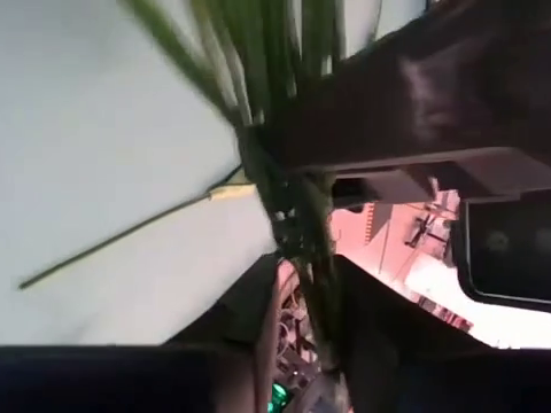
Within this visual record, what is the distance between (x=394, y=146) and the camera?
8.8cm

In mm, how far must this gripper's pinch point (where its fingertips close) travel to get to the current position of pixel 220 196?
312

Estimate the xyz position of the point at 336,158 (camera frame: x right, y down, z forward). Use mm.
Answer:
(15, -12, 92)

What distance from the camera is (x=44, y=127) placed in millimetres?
237

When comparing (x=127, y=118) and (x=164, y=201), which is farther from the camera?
(x=164, y=201)

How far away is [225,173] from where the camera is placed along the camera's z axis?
406 mm

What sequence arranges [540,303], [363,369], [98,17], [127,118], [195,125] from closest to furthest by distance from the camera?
[363,369] < [540,303] < [98,17] < [127,118] < [195,125]

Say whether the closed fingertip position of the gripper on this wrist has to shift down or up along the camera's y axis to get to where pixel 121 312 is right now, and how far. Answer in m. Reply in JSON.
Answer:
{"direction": "down", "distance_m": 0.087}

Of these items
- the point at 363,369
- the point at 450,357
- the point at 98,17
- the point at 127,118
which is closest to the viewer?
the point at 450,357

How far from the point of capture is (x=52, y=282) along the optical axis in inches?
11.39

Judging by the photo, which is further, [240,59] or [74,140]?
[74,140]

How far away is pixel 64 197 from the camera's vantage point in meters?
0.268

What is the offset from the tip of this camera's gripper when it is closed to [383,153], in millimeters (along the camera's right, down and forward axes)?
(17, -32, -20)

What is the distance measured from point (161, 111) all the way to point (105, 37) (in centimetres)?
7.3

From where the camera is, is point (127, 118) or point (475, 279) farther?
point (127, 118)

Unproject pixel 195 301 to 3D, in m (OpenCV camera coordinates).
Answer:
(-0.101, 0.119, 0.465)

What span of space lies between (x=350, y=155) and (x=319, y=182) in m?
0.011

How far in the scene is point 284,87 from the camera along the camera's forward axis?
0.094 meters

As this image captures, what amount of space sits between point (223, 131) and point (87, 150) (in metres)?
0.141

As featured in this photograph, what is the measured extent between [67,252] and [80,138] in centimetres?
9.4

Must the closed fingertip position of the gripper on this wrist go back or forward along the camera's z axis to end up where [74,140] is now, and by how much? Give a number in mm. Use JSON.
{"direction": "forward", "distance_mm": 147}

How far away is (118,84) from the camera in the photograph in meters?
0.266

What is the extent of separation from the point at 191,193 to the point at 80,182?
118mm

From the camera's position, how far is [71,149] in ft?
0.845

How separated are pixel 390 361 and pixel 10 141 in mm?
250

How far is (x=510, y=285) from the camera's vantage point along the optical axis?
149 millimetres

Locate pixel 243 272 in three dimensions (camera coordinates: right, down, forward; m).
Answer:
(-0.008, 0.016, 0.090)
